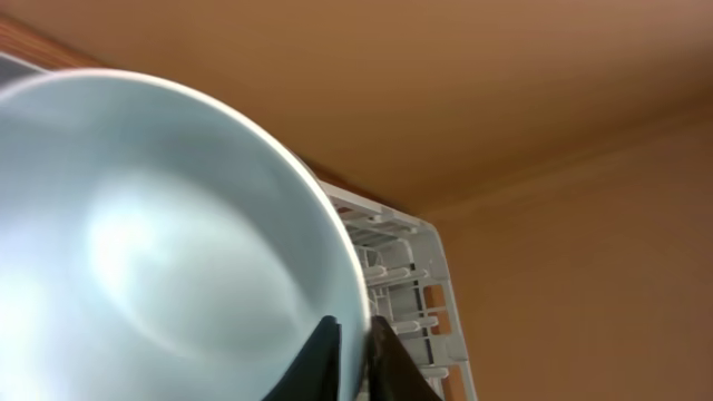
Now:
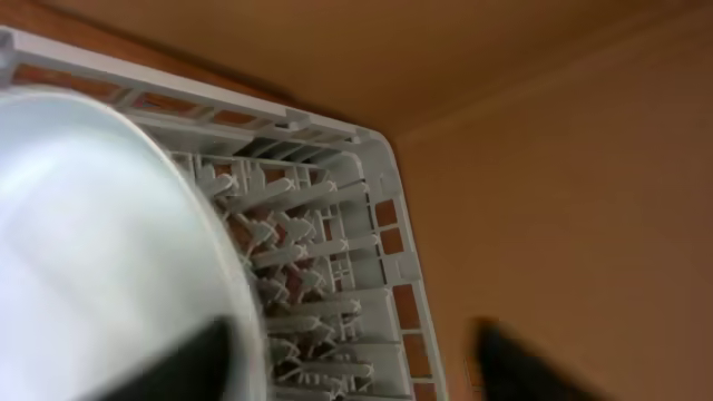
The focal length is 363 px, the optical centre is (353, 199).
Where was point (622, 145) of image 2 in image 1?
[631, 246]
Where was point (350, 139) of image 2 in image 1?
[409, 229]
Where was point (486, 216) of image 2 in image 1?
[510, 301]
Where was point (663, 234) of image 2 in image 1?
[675, 329]
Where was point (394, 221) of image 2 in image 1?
[443, 304]
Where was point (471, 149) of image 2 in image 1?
[495, 239]
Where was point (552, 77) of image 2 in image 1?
[566, 183]
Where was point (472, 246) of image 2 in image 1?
[498, 329]
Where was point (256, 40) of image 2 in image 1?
[345, 144]
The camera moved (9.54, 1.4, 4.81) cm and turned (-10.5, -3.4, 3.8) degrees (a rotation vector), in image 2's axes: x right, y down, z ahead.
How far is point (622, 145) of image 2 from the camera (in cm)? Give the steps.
Same point in image 1: (631, 246)
Lens distortion: small
With the camera's turn undone = (631, 246) rotated by (10.5, 3.4, -3.8) degrees = (667, 160)
Disparity in x = 667 - 622 = 45 px
Pixels from centre = 667 - 353 = 314 px
Depth = (focal length · move right - pixels from centre · move ahead) / disparity = (363 · 9.54 - 314 · 4.81) / 45 = (3463.02 - 1510.34) / 45 = 1952.68 / 45 = 43.4 cm
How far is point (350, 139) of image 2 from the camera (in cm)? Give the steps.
Same point in image 1: (409, 229)
Lens distortion: small
With the camera's turn undone = (409, 229) rotated by (10.5, 3.4, -3.8) degrees = (431, 158)
Disparity in x = 431 - 350 = 81 px
Pixels from centre = 431 - 353 = 78 px
Depth = (focal length · move right - pixels from centre · move ahead) / disparity = (363 · 9.54 - 78 · 4.81) / 81 = (3463.02 - 375.18) / 81 = 3087.84 / 81 = 38.1 cm
